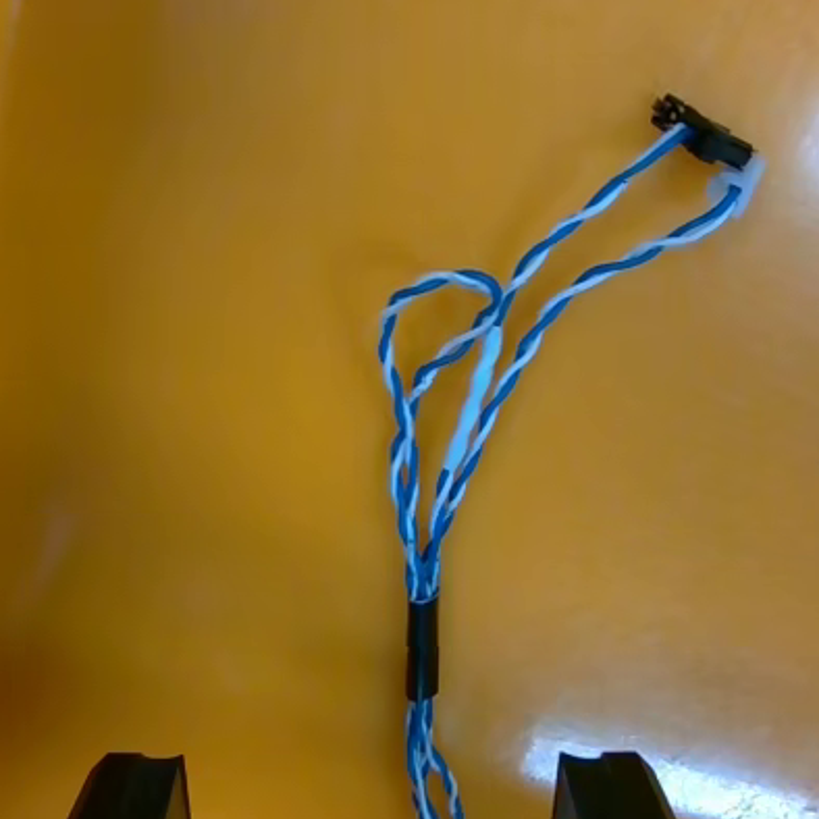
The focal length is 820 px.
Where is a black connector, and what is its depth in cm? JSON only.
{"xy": [711, 142], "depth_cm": 10.5}
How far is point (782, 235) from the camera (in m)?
0.12
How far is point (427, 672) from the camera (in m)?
0.14
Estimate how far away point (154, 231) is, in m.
0.12
